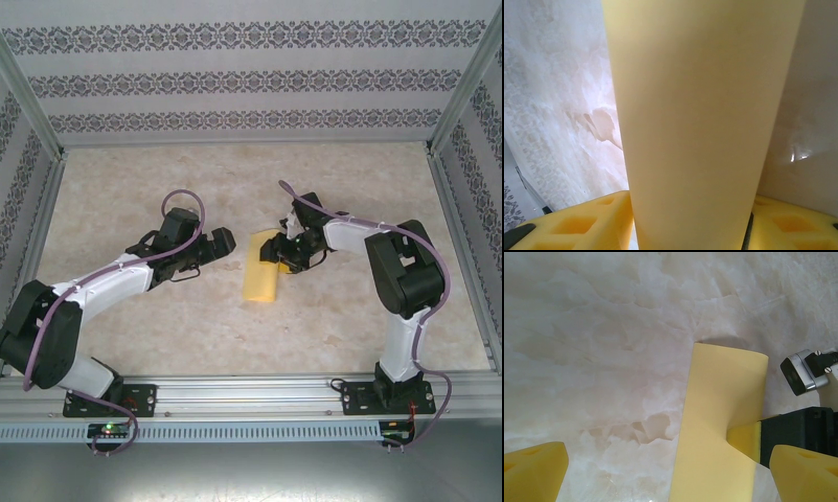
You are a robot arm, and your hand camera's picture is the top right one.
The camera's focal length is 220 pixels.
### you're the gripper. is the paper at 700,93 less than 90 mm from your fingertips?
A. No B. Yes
B.

